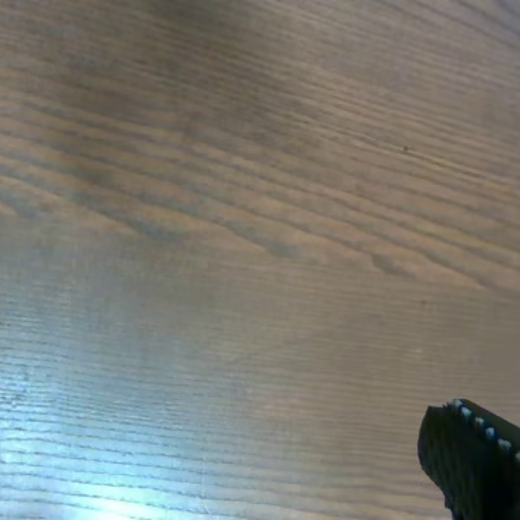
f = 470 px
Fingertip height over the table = 21 centimetres
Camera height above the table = 30 centimetres
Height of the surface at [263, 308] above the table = 0 centimetres
